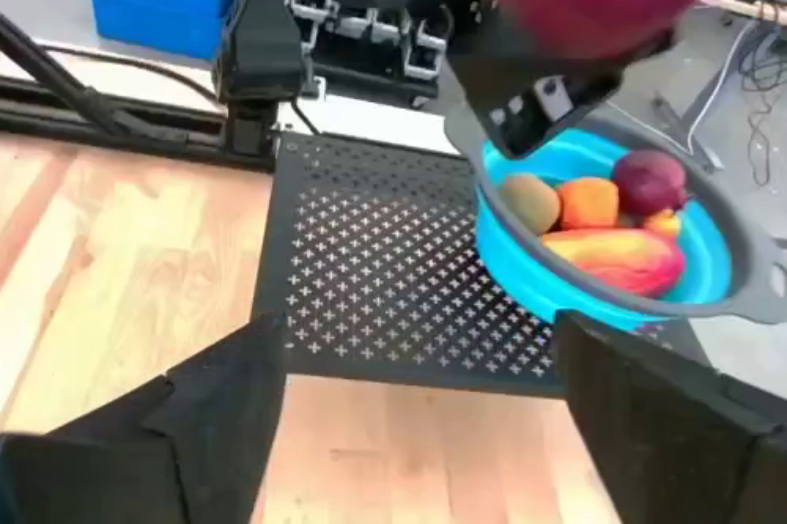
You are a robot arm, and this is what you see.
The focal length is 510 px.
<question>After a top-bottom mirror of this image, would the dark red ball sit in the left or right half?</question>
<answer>right</answer>
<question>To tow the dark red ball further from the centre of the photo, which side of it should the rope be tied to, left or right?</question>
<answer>right</answer>
